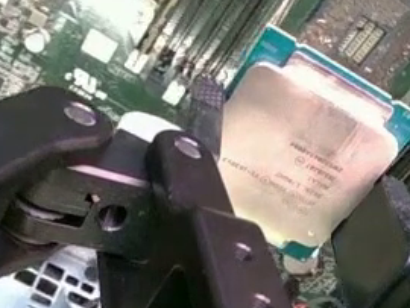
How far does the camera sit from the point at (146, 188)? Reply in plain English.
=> Seen from the camera, the point at (146, 188) lies at a depth of 10.5 centimeters.
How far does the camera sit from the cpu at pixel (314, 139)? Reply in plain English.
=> Seen from the camera, the cpu at pixel (314, 139) lies at a depth of 14.2 centimeters.
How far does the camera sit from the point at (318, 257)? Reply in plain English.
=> Seen from the camera, the point at (318, 257) lies at a depth of 32.4 centimeters.
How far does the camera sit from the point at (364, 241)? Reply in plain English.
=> Seen from the camera, the point at (364, 241) lies at a depth of 14.1 centimeters.
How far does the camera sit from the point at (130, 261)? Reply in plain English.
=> Seen from the camera, the point at (130, 261) lies at a depth of 11.0 centimeters.
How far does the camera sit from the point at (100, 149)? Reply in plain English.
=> Seen from the camera, the point at (100, 149) lies at a depth of 10.7 centimeters.
